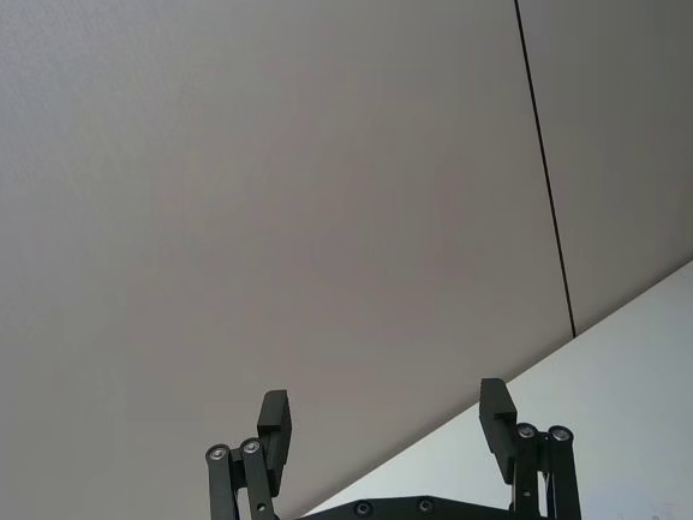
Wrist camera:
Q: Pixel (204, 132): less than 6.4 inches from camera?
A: No.
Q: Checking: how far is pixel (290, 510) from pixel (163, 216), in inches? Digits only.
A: 11.1
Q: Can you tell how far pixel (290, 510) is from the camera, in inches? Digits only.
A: 16.8
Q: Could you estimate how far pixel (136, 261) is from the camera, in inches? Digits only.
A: 13.1
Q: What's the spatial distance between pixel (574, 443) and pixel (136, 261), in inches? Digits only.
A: 13.8
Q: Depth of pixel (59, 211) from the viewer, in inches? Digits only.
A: 12.1
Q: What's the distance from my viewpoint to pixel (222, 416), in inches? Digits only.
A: 15.0
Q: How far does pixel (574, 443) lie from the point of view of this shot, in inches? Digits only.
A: 14.0
